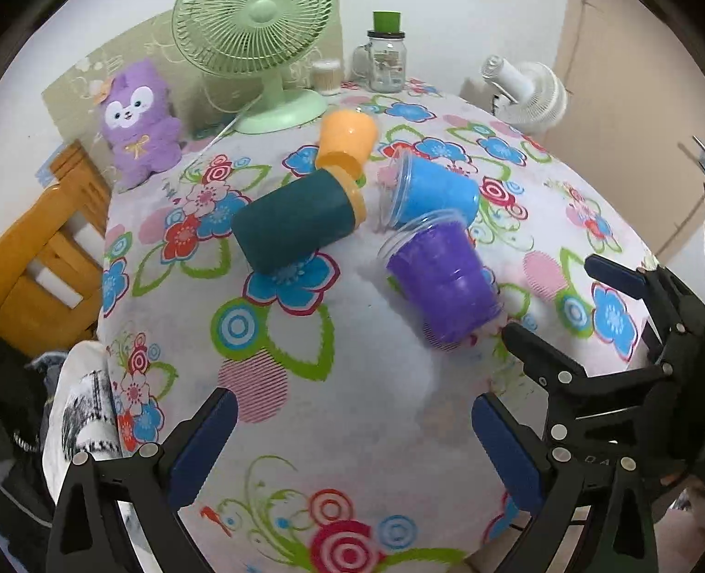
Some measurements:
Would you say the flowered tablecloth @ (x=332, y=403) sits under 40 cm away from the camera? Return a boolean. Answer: True
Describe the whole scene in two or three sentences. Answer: A table covered with a colourful floral cloth holds several cups lying on their sides, with a plush toy, a pale green fan and a glass mug-style jar towards the back. Black gripper arms with dark blue pads reach in from the left and right. A wooden chair stands at the left, and a small white fan is beyond the table's far right edge.
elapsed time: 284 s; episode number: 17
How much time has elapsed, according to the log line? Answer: The elapsed time is 284 seconds.
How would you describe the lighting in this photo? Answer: Bright and fairly even
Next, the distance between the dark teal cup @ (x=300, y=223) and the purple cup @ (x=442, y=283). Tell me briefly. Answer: Close to 12.2 cm.
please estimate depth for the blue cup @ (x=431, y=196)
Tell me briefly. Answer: Roughly 22.7 cm from the viewpoint.
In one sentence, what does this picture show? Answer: Black robotic gripper arms are positioned around a floral-covered table with colourful cups lying on it.
